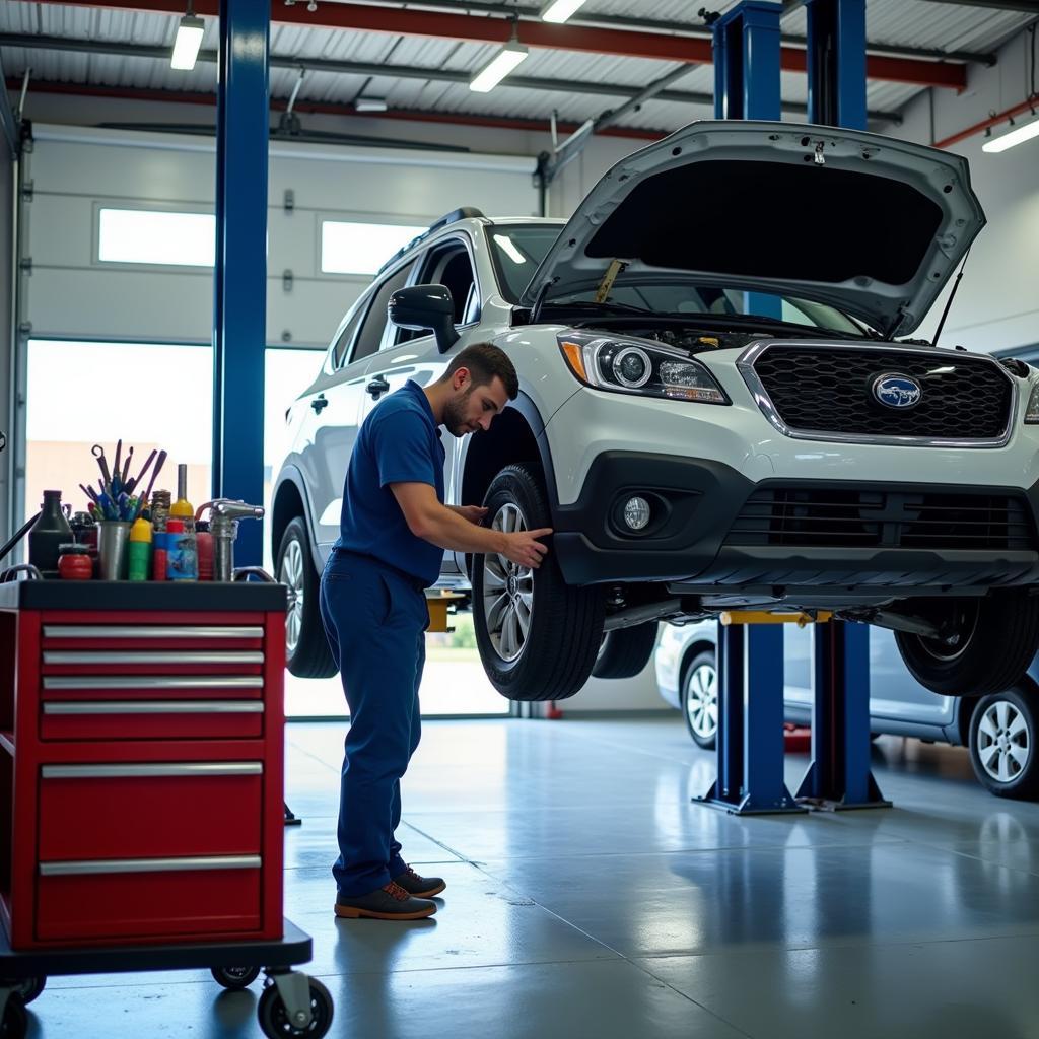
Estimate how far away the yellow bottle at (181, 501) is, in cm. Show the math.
Endpoints: (186, 466), (182, 527)
Physical size ≈ 14.2 cm
Size in the image = sqrt((186 - 182)^2 + (527 - 466)^2) = 61 px
Focal length ≈ 1330 px
Distance = focal length * physical size / size in the image = 1330 * 14.2 / 61 = 309.6 cm
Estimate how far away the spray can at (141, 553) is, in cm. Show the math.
Endpoints: (140, 516), (138, 581)
Physical size ≈ 14.1 cm
Size in the image = sqrt((140 - 138)^2 + (581 - 516)^2) = 65 px
Distance = focal length * physical size / size in the image = 1330 * 14.1 / 65 = 288.5 cm
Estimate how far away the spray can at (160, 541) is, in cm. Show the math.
Endpoints: (161, 489), (156, 580)
Physical size ≈ 20.0 cm
Size in the image = sqrt((161 - 156)^2 + (580 - 489)^2) = 91 px
Distance = focal length * physical size / size in the image = 1330 * 20.0 / 91 = 292.3 cm
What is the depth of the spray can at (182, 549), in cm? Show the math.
Endpoints: (181, 518), (182, 581)
Physical size ≈ 13.7 cm
Size in the image = sqrt((182 - 181)^2 + (581 - 518)^2) = 63 px
Distance = focal length * physical size / size in the image = 1330 * 13.7 / 63 = 289.2 cm
